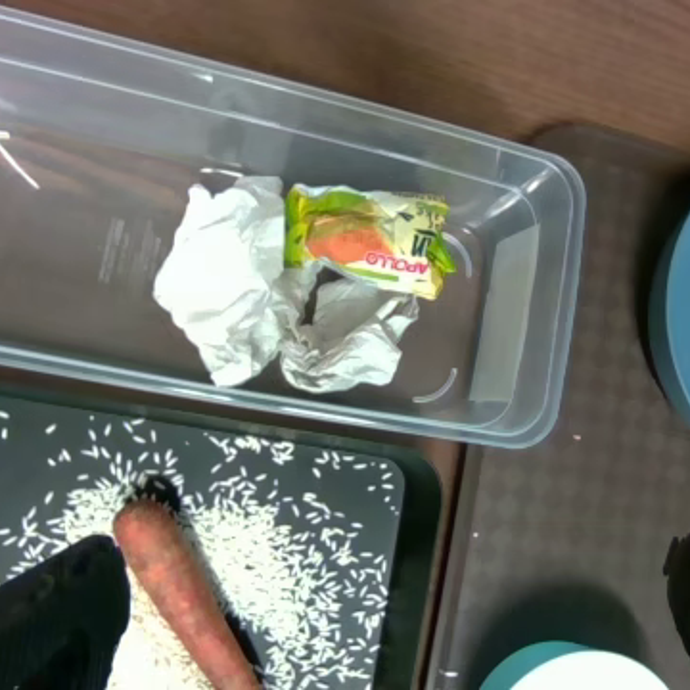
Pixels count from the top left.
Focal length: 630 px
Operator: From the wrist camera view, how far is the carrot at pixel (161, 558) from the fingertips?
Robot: 235 mm
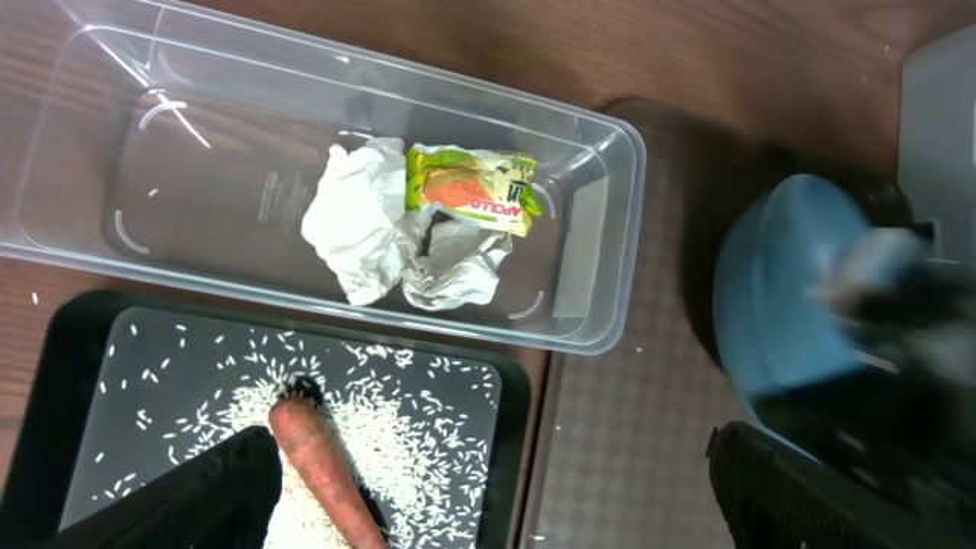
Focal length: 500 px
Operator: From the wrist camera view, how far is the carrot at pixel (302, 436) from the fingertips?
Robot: 234 mm
